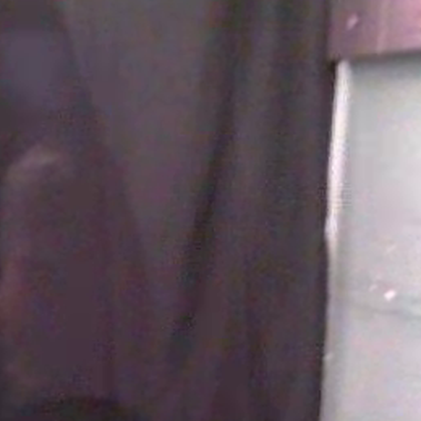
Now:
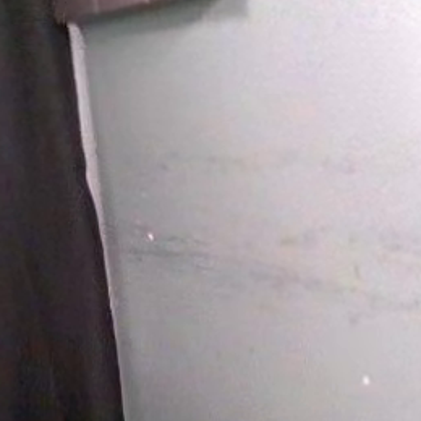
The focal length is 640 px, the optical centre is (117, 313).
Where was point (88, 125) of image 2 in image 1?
[337, 168]
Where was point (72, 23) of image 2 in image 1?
[344, 62]
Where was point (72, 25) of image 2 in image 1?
[343, 63]
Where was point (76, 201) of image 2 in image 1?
[311, 245]
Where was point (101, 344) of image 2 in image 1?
[307, 397]
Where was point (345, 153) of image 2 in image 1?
out of view
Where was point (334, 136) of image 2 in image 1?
out of view
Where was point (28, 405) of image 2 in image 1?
out of view
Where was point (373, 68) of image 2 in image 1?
out of view
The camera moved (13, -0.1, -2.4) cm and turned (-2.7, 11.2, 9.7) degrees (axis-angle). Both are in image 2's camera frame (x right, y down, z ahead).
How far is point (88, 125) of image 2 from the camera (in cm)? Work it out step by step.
Same point in image 1: (337, 168)
Lens distortion: small
Without the rotation = (337, 168) rotated by (2.7, -11.2, -9.7) degrees = (178, 119)
Parallax in x = 178 - 88 = 90 px
Pixels from centre = 178 - 117 = 61 px
Depth = (focal length * move right - pixels from centre * move ahead) / parallax = (640 * 13 - 61 * (-2.4)) / 90 = (8320 - (-146.4)) / 90 = 8466.4 / 90 = 94.1 cm
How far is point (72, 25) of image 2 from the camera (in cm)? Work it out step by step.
Same point in image 1: (343, 63)
Lens distortion: small
Without the rotation = (343, 63) rotated by (2.7, -11.2, -9.7) degrees = (167, 15)
Parallax in x = 167 - 72 = 95 px
Pixels from centre = 167 - 117 = 50 px
Depth = (focal length * move right - pixels from centre * move ahead) / parallax = (640 * 13 - 50 * (-2.4)) / 95 = (8320 - (-120)) / 95 = 8440 / 95 = 88.8 cm
